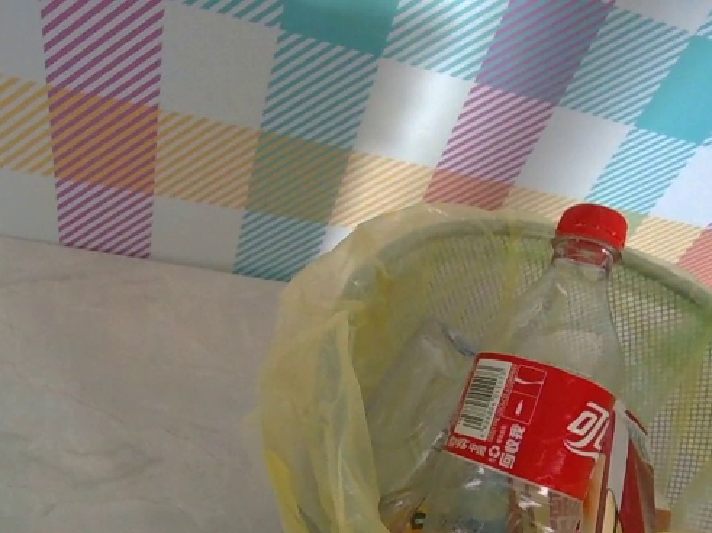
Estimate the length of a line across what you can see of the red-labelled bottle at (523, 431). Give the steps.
Actual span ≈ 5.9 cm
Endpoints: (459, 407), (597, 460)
Span in the image = √((597 − 459)² + (460 − 407)²) = 148 px
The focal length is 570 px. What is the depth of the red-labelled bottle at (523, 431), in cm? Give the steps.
Depth = focal length × actual span / span in the image = 570 × 5.9 / 148 = 22.7 cm
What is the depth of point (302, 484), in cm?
17.8
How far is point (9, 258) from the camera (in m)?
0.541
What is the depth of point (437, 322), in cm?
30.2
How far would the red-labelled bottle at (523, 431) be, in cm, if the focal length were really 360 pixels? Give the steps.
Depth = focal length × actual span / span in the image = 360 × 5.9 / 148 = 14.4 cm
